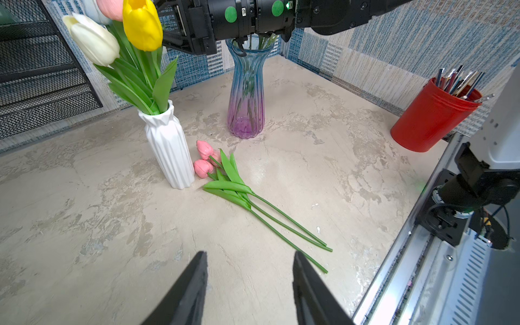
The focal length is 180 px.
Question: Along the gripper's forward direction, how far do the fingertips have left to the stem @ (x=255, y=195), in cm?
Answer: 24 centimetres from the fingertips.

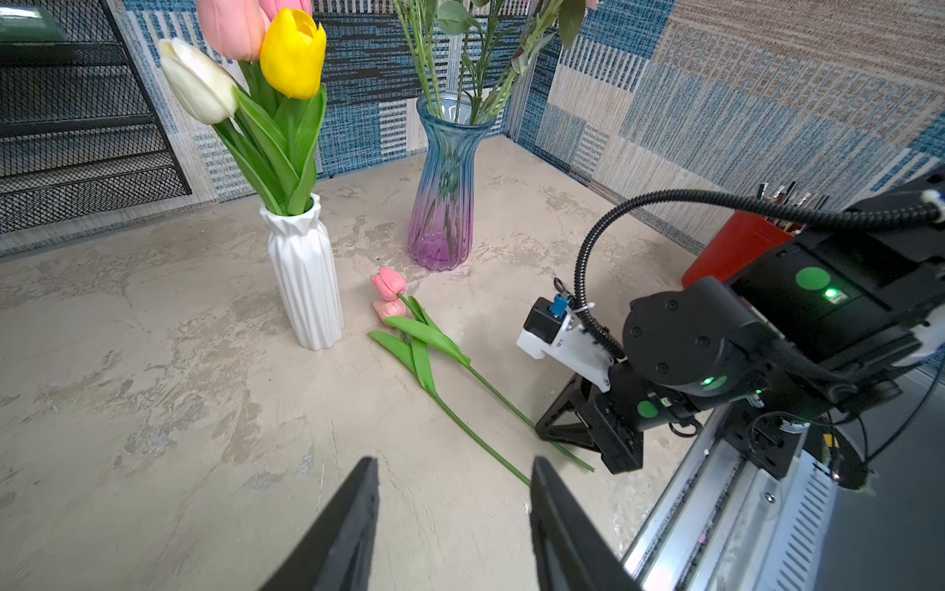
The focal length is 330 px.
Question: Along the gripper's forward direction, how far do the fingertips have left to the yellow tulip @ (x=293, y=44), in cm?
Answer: 15 centimetres from the fingertips.

